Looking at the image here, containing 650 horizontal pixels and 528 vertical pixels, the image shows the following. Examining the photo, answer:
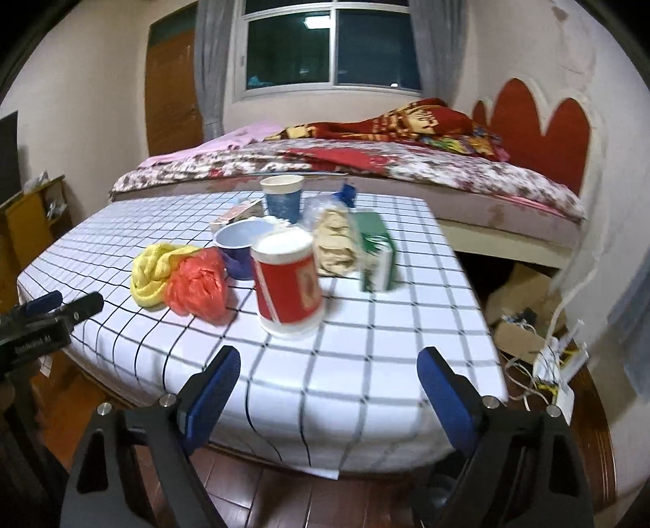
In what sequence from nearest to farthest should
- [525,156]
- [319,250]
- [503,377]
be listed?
[503,377] < [319,250] < [525,156]

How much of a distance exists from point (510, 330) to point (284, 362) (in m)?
0.79

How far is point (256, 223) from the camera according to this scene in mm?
332

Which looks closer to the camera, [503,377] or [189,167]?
[503,377]

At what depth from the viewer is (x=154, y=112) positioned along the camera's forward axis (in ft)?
5.60

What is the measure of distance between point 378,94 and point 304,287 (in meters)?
2.13

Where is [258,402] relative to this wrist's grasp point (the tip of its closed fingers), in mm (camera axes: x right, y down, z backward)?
(-56, 60, -48)

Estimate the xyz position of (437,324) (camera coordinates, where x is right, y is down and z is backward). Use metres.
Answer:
(0.109, 0.044, -0.229)

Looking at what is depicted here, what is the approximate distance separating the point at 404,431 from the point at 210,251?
27.1 centimetres

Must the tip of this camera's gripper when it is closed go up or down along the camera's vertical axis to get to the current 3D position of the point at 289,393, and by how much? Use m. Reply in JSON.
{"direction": "down", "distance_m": 0.051}

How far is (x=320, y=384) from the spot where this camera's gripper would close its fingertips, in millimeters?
69

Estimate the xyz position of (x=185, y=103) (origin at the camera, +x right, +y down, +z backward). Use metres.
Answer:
(-1.367, -1.707, -1.669)

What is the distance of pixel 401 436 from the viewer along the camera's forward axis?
17.3 centimetres

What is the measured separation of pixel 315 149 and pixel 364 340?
2.226ft

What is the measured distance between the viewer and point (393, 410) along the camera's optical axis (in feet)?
0.54

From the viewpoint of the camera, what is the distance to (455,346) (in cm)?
20.4

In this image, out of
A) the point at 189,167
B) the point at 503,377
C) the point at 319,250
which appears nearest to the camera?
the point at 503,377

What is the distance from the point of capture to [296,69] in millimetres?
1573

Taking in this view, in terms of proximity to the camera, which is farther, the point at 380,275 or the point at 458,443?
the point at 380,275

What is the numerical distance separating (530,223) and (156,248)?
3.140 ft

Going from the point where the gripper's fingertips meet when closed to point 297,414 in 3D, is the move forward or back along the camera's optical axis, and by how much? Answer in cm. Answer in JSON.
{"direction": "forward", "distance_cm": 4.3}

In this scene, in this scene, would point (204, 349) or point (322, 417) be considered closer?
point (322, 417)

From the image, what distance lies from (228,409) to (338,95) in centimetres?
221.0

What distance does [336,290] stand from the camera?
0.919 ft

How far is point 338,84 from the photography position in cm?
162.8

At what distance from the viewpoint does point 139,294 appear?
9.21 inches

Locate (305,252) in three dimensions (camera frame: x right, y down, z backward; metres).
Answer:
(-0.017, -0.022, -0.198)
